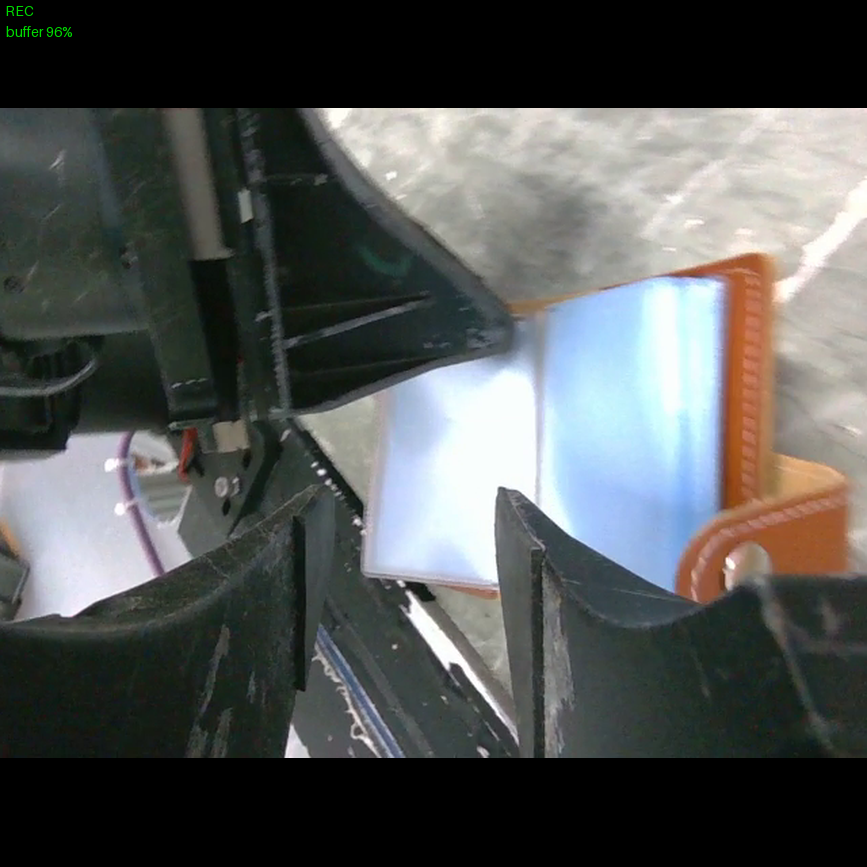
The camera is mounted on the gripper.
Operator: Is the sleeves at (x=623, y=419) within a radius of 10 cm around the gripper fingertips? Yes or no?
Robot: yes
